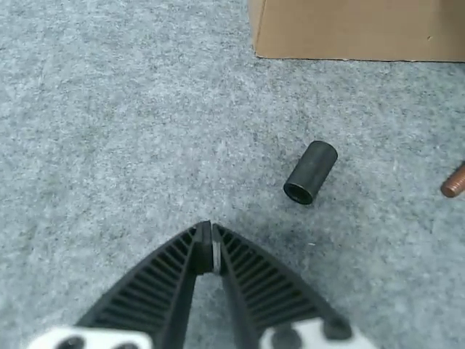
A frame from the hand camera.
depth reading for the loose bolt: 0.193 m
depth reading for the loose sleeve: 0.178 m
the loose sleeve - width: 0.017 m
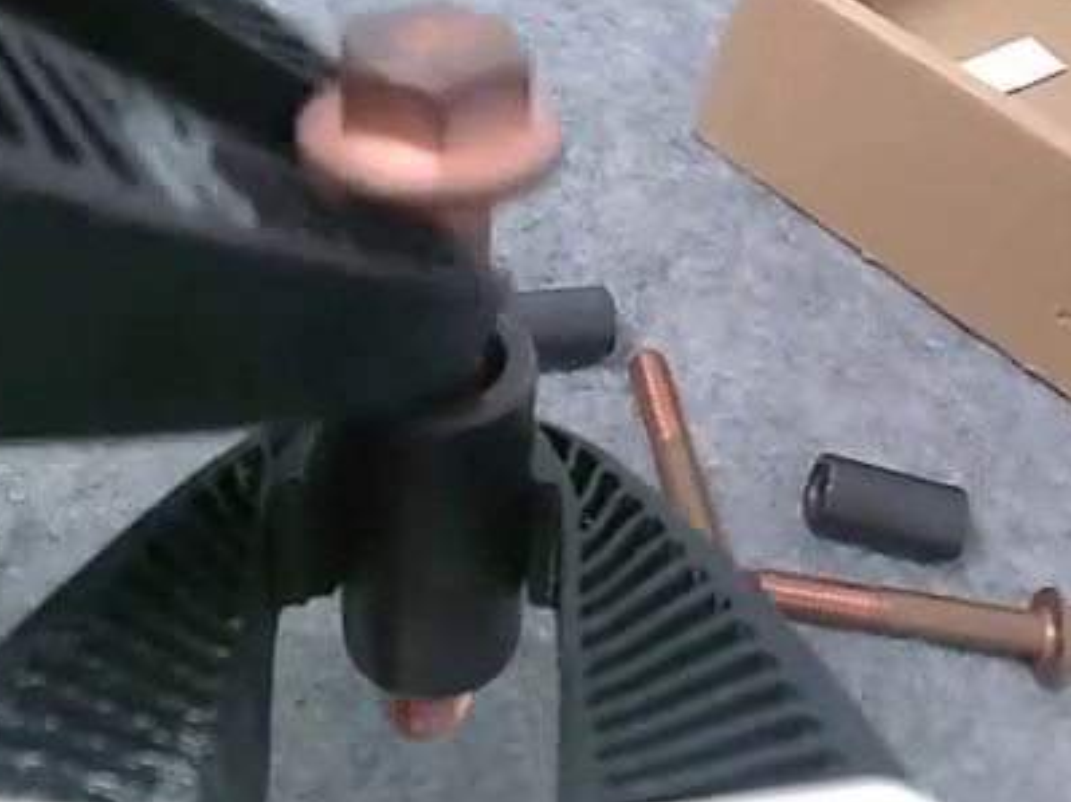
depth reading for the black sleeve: 0.115 m
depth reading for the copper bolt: 0.093 m
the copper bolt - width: 0.019 m
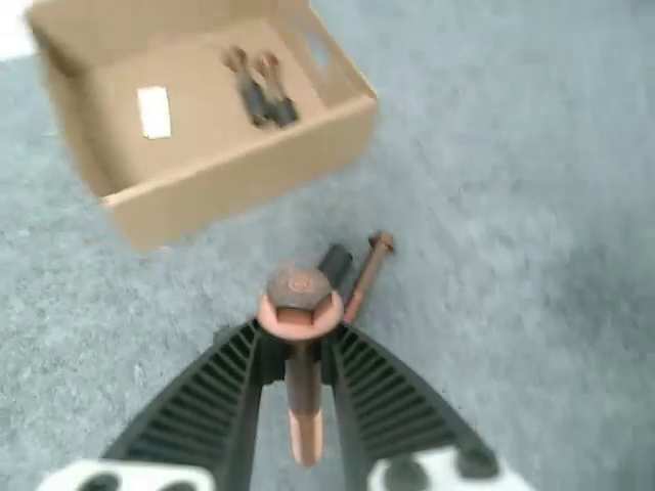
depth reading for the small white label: 0.372 m
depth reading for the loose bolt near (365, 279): 0.318 m
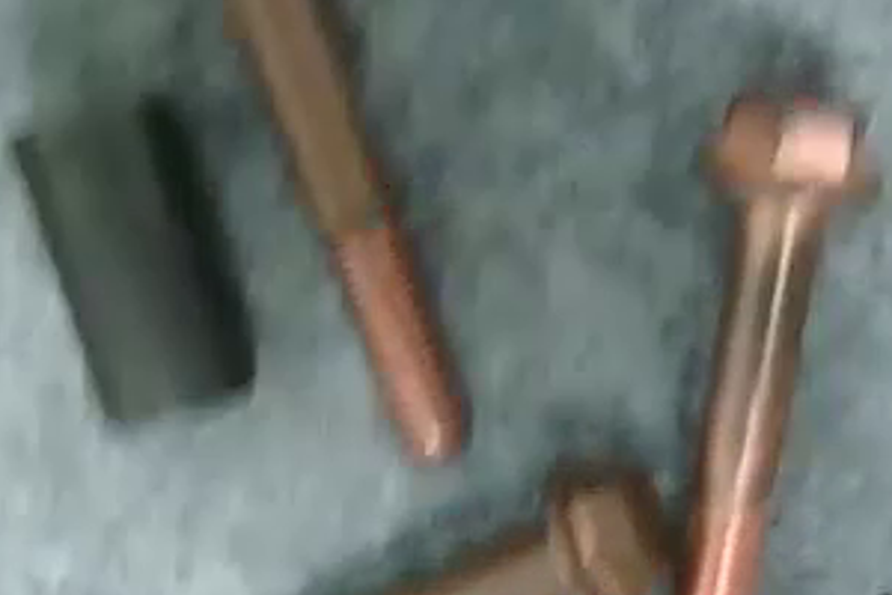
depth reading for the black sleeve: 0.144 m
